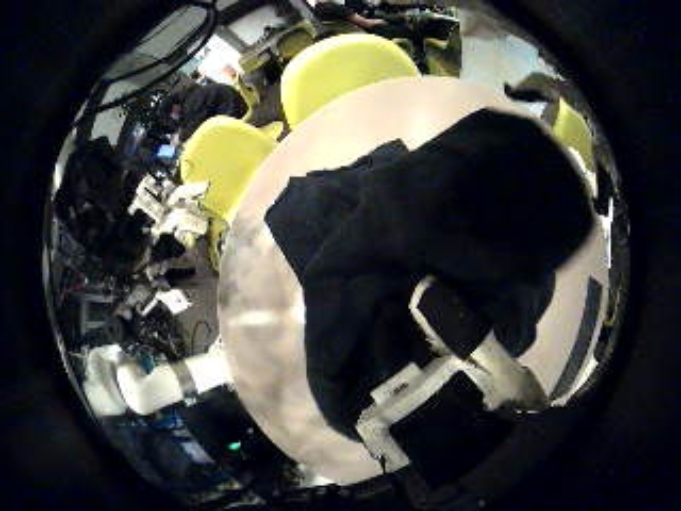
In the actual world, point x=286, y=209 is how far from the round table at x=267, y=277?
4.2 in

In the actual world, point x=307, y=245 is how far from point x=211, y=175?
30.2 in

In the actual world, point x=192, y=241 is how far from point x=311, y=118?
52.1 in

